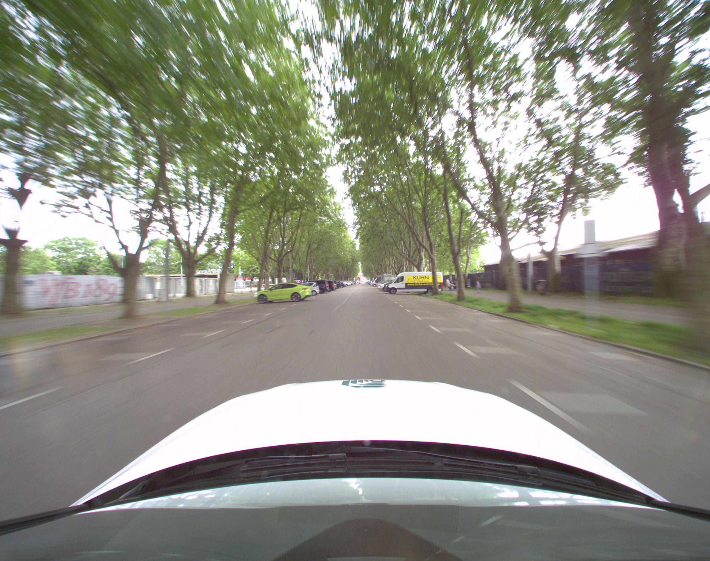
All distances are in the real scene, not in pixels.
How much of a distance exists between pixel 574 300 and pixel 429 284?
1638 centimetres

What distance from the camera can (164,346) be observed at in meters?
6.93

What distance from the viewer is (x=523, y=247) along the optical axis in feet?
88.6

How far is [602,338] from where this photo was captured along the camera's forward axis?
292 inches

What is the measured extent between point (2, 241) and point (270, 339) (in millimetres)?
17553

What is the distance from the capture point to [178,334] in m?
8.87

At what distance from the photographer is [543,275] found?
22828 mm

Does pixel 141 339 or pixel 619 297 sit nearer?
pixel 141 339

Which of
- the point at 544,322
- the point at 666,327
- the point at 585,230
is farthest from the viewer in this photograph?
the point at 544,322

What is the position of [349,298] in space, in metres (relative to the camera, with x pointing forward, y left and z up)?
(22.03, 0.84, -1.62)

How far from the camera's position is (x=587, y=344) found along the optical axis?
6823 mm

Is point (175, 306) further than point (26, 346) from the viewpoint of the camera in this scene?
Yes

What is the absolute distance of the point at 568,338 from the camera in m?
7.55

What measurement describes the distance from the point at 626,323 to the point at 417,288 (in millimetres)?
22644

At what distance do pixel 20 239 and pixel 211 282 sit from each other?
93.3 feet

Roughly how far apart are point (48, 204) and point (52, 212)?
3.12ft

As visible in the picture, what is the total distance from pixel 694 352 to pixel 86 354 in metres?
13.8

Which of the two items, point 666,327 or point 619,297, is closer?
point 666,327

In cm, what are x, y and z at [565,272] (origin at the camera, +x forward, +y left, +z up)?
(2047, -1582, 48)

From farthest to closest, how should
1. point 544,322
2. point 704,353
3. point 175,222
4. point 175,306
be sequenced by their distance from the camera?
point 175,222, point 175,306, point 544,322, point 704,353

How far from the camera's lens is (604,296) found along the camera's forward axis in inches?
619

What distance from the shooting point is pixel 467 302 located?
18.0m

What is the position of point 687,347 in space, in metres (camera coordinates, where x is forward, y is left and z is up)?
(5.81, -7.17, -1.48)
